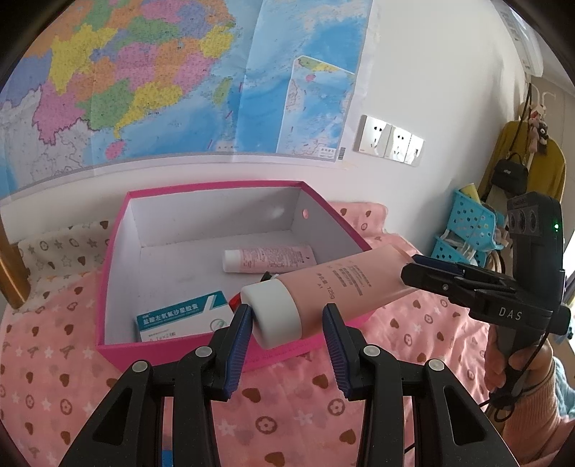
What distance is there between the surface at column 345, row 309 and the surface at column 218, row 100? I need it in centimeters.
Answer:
32.4 cm
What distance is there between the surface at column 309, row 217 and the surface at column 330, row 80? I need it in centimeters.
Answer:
25.7 cm
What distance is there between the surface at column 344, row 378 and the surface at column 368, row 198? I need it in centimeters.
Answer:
51.4 cm
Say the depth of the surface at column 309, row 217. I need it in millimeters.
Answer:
373 mm
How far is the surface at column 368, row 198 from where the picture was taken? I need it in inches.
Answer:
20.3 in
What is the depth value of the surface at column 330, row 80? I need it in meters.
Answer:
0.298 m
